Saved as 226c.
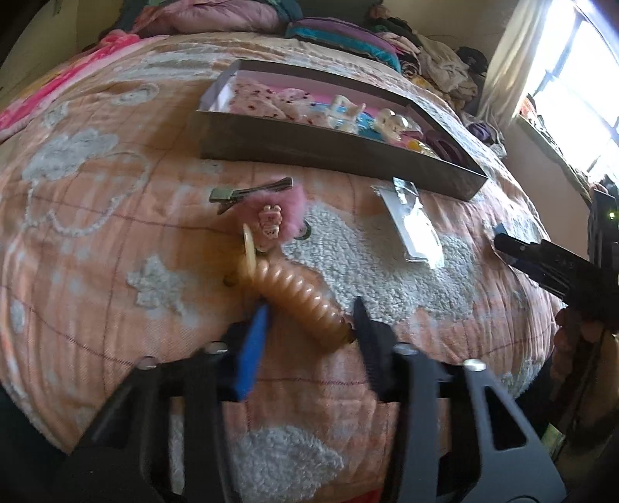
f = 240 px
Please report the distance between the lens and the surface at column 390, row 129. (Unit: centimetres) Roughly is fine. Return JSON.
{"estimate_cm": 24}
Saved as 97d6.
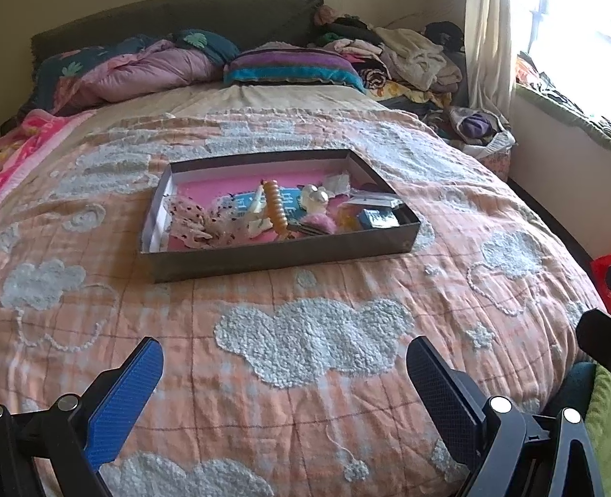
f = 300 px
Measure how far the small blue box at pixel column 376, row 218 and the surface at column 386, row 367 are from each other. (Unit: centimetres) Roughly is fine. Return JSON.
{"estimate_cm": 16}
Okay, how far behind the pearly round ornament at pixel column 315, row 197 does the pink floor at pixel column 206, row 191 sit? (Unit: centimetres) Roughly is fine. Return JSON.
{"estimate_cm": 6}
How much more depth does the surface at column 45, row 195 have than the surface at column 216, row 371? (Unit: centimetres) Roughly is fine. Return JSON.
{"estimate_cm": 19}
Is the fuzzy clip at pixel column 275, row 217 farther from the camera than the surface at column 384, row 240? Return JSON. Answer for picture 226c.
{"estimate": false}
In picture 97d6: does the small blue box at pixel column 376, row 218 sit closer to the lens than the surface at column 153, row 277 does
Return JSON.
{"estimate": false}
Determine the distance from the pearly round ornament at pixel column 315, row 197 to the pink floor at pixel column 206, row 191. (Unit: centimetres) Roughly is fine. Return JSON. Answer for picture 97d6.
{"estimate_cm": 17}
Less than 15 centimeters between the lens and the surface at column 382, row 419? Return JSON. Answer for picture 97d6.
{"estimate": false}
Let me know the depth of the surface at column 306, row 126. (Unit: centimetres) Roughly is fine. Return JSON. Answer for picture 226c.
{"estimate_cm": 15}
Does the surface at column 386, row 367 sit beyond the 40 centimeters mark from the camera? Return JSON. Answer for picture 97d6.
{"estimate": false}
